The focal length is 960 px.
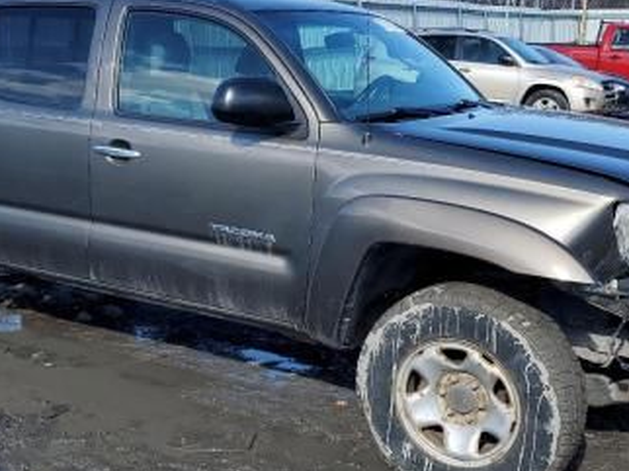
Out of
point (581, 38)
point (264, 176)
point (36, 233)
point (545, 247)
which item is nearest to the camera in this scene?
point (545, 247)

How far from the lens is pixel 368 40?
15.6 ft

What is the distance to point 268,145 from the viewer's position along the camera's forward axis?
4.00 metres

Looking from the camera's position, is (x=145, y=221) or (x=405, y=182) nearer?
(x=405, y=182)

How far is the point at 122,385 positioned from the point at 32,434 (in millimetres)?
700

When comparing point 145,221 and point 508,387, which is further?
point 145,221

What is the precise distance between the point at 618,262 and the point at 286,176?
4.38ft

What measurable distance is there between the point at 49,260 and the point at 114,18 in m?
1.23

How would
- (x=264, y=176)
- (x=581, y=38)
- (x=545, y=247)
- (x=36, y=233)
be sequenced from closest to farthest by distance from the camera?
(x=545, y=247) < (x=264, y=176) < (x=36, y=233) < (x=581, y=38)

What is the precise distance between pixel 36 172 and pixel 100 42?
0.72m

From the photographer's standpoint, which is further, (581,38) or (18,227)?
(581,38)

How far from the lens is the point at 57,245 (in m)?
4.67

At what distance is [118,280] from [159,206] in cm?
48

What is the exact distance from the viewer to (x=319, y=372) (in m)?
5.18

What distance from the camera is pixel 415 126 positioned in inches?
160

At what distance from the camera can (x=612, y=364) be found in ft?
12.6

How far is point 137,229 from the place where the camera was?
440 centimetres

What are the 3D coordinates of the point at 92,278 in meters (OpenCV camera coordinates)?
(-1.08, 0.21, 4.63)

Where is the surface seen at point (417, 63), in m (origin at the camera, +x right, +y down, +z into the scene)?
(0.52, -0.87, 4.94)

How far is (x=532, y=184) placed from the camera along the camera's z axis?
348cm

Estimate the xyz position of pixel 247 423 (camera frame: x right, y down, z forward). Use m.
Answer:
(-0.32, 0.88, 4.47)

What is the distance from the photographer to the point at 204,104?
14.0 ft

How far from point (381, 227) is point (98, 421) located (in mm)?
1730
